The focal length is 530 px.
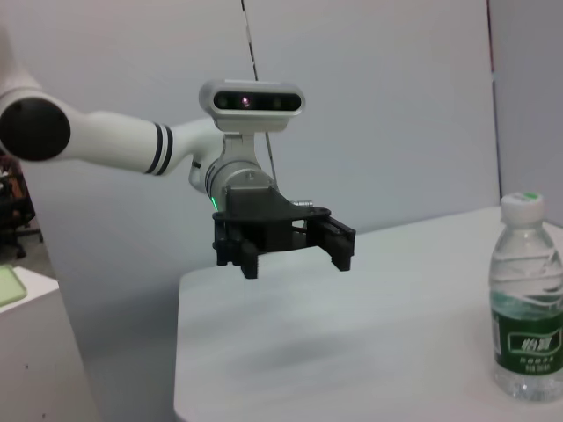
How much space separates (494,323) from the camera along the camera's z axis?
457 millimetres

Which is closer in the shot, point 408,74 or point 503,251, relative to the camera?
point 503,251

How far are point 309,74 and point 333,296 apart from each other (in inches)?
14.60

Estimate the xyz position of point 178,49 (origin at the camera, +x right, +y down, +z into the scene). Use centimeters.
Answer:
(-16.7, -24.8, 81.7)

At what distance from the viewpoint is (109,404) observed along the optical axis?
951 mm

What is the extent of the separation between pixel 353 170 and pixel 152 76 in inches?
14.31

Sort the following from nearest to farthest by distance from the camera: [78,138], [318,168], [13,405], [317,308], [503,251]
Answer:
1. [503,251]
2. [78,138]
3. [317,308]
4. [318,168]
5. [13,405]

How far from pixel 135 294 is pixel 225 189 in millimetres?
478

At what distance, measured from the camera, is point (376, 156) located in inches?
36.36

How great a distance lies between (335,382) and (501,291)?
0.186 m

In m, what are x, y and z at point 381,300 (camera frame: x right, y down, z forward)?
(0.120, 0.113, 0.684)

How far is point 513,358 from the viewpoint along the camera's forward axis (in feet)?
1.469

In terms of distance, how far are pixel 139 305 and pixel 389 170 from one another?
49.0 centimetres

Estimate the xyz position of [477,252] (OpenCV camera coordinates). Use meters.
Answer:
(0.278, 0.059, 0.785)

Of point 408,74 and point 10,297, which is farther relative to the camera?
point 10,297

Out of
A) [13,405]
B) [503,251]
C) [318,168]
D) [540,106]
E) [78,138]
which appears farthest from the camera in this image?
[13,405]

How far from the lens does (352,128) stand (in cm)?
90.3

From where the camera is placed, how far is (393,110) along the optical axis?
0.905 m

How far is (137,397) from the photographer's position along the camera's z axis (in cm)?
95.6

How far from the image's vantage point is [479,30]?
89.2 centimetres

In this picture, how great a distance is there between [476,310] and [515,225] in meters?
0.222

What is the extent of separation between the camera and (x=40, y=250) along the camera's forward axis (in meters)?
2.967

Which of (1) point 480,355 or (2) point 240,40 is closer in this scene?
(1) point 480,355
